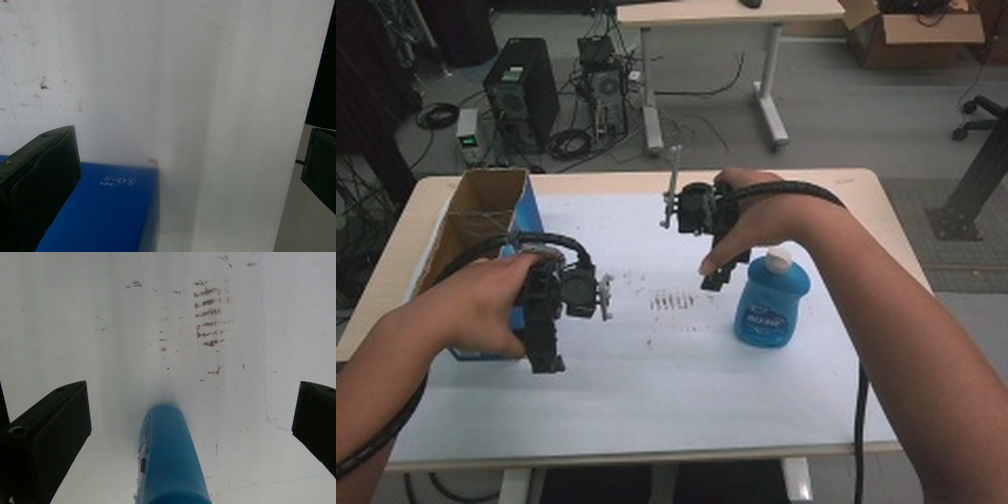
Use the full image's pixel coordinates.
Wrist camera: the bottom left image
How far does the camera sit from the spot at (164, 395)? (in centimetres) The distance from the camera to the spot at (164, 395) is 26.7 centimetres.
What's the spatial distance between the spot at (164, 395) and the bottle @ (171, 452)? (in centimetres) From the spot at (164, 395) to the bottle @ (171, 452) it is 11.1 centimetres.
Please give distance of the spot at (144, 321) from the spot at (162, 279). (in centimetres) The Euclidean distance from the spot at (144, 321) to the spot at (162, 279) measures 4.8 centimetres.
